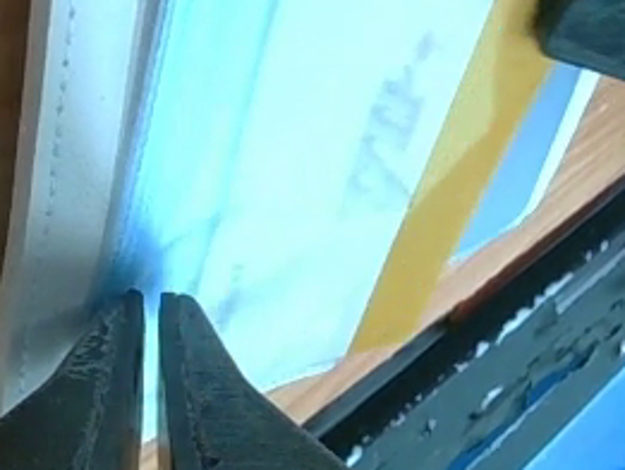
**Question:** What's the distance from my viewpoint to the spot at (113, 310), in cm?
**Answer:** roughly 12.9 cm

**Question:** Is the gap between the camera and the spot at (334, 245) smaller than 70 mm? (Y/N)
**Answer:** N

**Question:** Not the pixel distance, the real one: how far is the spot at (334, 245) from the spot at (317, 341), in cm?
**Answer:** roughly 2.3 cm

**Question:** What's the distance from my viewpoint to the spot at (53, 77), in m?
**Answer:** roughly 0.109 m

